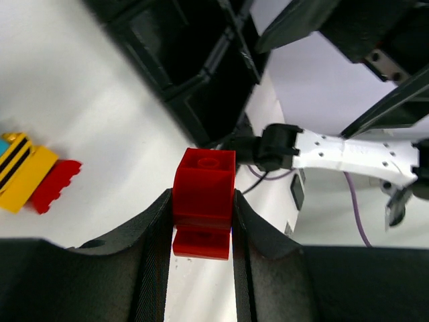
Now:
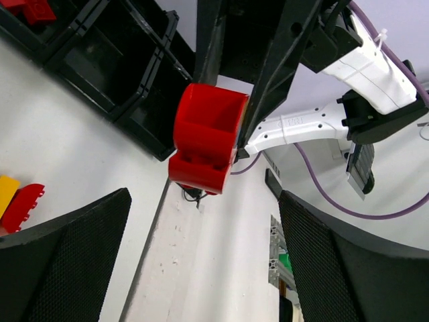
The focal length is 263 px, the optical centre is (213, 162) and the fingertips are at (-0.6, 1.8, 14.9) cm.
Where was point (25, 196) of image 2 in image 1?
[60, 173]
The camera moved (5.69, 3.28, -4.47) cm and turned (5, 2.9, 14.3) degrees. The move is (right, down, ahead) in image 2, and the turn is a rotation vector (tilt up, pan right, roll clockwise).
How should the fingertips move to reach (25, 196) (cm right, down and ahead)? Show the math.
Same point in image 1: (60, 173)
Lens distortion: small
Without the rotation = (60, 173) rotated by (-5, -2.9, -14.3) degrees = (50, 238)
Shift in y = 238 - 196 = 42 px
Pixels from centre = 238 - 162 = 76 px
Depth = (focal length * move down - pixels from centre * move ahead) / shift = (263 * 3.28 - 76 * (-4.47)) / 42 = (862.64 - (-339.72)) / 42 = 1202.36 / 42 = 28.6 cm
Right of the camera ~ -20.8 cm
Down from the camera ~ 3.7 cm
Offset = (right, down, depth) - fingertips = (-20.8, 3.7, 28.6) - (-0.6, 1.8, 14.9) = (-20.2, 1.9, 13.7) cm
Would closing now pinch that exact spot? no
